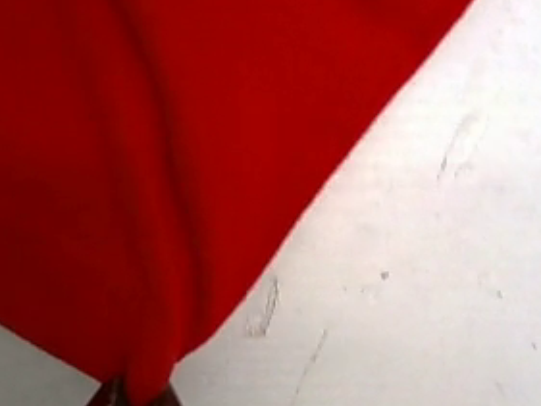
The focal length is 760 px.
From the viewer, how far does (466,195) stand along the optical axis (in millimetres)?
152

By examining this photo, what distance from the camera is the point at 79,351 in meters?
0.138

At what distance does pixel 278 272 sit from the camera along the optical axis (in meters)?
0.148

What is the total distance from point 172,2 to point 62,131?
0.088 feet

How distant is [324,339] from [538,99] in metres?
0.060

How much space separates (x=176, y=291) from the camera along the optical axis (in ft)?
0.448

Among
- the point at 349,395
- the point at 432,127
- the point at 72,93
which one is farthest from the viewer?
the point at 349,395

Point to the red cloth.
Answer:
[54, 76]

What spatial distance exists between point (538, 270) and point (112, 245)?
8.8 cm

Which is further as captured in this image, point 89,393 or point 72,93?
point 89,393

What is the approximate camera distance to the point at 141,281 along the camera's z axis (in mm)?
136

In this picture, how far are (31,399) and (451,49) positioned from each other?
0.337 ft

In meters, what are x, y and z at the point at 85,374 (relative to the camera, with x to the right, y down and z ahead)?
(-0.036, 0.034, 0.143)

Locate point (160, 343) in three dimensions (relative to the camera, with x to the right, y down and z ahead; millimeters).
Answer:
(-20, 26, 138)

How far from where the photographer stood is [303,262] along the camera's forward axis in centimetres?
14.9

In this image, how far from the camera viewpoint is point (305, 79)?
131mm

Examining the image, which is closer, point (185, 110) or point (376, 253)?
point (185, 110)

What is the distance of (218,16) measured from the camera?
0.123m
